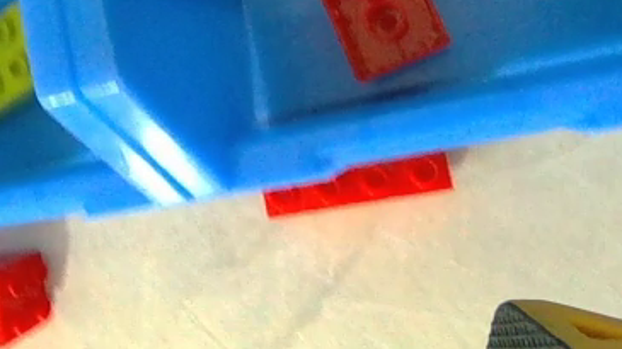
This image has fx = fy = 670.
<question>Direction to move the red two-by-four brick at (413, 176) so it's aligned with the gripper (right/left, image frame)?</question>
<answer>left</answer>
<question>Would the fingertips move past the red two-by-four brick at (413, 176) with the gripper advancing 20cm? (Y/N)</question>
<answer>Y</answer>
